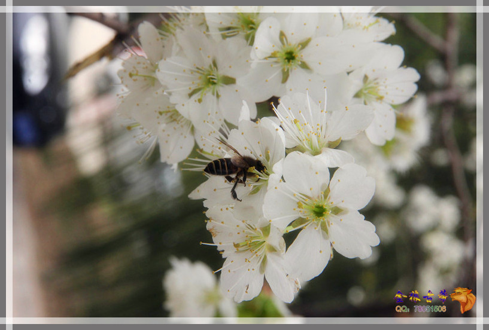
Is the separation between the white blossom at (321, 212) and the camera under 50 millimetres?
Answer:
no
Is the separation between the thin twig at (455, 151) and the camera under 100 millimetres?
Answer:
no
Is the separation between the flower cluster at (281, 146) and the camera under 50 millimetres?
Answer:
no
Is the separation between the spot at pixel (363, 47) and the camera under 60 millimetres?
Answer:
no
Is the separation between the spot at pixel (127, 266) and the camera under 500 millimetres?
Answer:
yes
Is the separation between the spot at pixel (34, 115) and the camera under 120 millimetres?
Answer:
no
